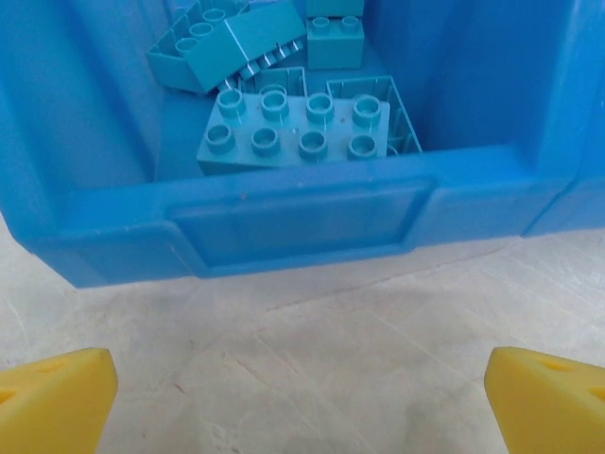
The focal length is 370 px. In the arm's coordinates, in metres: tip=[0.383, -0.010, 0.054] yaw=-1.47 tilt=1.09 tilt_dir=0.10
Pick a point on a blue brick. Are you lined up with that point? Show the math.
Blue brick: pixel (288, 79)
Going straight down, the gripper lands at: (298, 400)
Error right in the picture ≈ -0.004 m
Error up in the picture ≈ 0.135 m
Picture right, in the arm's axes = (cos(yaw), sin(yaw)) = (cos(-1.47), sin(-1.47)) = (0.101, -0.995)
Picture up, in the arm's axes = (-sin(yaw), cos(yaw)) = (0.995, 0.101)
Move = error right × picture right + error up × picture up = -0.004 × (0.101, -0.995) + 0.135 × (0.995, 0.101) = (0.134, 0.018) m
Goal = tip + move = (0.383, -0.010) + (0.134, 0.018) = (0.517, 0.008) m
Length of the move = √(0.134² + 0.018²) = 0.135 m
Lined up (within 0.02 m)? 0.135 ≥ 0.02, so no
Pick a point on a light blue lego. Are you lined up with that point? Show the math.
Light blue lego: pixel (335, 40)
Going straight down, the gripper lands at: (298, 400)
Error right in the picture ≈ 0.021 m
Error up in the picture ≈ 0.174 m
Picture right, in the arm's axes = (cos(yaw), sin(yaw)) = (cos(-1.47), sin(-1.47)) = (0.101, -0.995)
Picture up, in the arm's axes = (-sin(yaw), cos(yaw)) = (0.995, 0.101)
Move = error right × picture right + error up × picture up = 0.021 × (0.101, -0.995) + 0.174 × (0.995, 0.101) = (0.175, -0.003) m
Goal = tip + move = (0.383, -0.010) + (0.175, -0.003) = (0.558, -0.013) m
Length of the move = √(0.175² + (-0.003)²) = 0.175 m
Lined up (within 0.02 m)? 0.175 ≥ 0.02, so no
